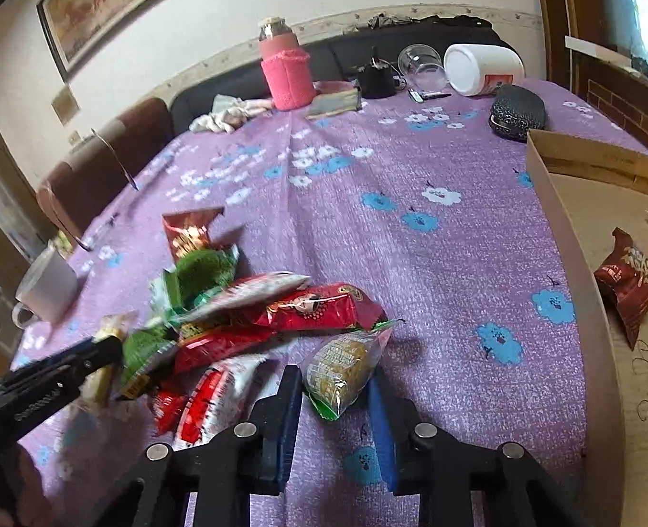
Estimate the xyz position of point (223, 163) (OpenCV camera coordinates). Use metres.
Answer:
(-0.139, -0.141, 0.376)

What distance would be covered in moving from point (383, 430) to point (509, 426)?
6.2 cm

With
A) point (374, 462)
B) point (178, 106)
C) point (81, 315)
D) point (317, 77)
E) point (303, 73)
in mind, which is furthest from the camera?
point (178, 106)

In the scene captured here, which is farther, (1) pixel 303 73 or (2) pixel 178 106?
(2) pixel 178 106

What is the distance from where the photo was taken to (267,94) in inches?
50.90

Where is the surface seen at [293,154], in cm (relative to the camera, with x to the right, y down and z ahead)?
(-3.3, -12.1, 30.7)

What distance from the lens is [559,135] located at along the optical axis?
0.549 feet

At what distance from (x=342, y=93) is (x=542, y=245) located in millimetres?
424

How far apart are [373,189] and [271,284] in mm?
116

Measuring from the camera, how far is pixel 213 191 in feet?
1.03

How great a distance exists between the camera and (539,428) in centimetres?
8.4

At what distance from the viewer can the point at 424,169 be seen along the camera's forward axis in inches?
8.97

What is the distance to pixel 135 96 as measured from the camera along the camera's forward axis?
1450mm

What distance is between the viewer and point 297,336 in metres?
0.15

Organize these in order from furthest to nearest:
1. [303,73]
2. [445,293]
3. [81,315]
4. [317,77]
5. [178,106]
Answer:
[178,106], [317,77], [303,73], [81,315], [445,293]

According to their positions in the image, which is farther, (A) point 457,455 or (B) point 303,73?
(B) point 303,73

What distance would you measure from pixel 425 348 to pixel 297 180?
0.19m

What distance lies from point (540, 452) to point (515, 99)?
0.33 metres

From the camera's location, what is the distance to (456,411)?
102mm

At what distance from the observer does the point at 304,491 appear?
95 millimetres

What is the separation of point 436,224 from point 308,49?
55.84 inches

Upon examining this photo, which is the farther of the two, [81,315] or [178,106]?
[178,106]

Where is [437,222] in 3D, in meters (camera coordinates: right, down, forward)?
(0.074, -0.028, 0.181)
